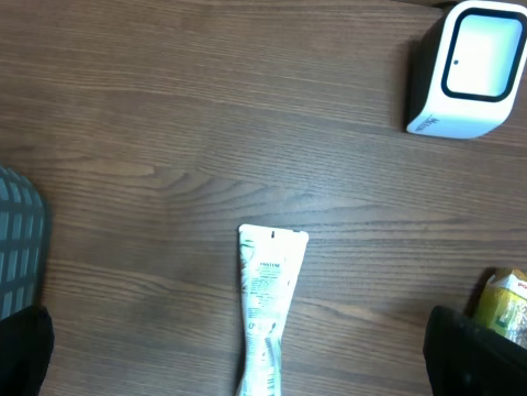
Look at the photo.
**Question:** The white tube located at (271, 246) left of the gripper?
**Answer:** no

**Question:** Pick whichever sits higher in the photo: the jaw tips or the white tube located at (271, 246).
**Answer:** In the photo, the white tube located at (271, 246) appears higher than the jaw tips.

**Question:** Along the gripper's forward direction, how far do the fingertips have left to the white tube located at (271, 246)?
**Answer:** Around 26.0 centimeters to go.

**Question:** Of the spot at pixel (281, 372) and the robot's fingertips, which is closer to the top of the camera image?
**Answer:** The robot's fingertips are nearer the top of the camera image than the spot at pixel (281, 372).

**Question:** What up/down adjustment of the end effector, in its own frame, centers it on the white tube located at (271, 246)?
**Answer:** You'd move 14.7 centimeters down.

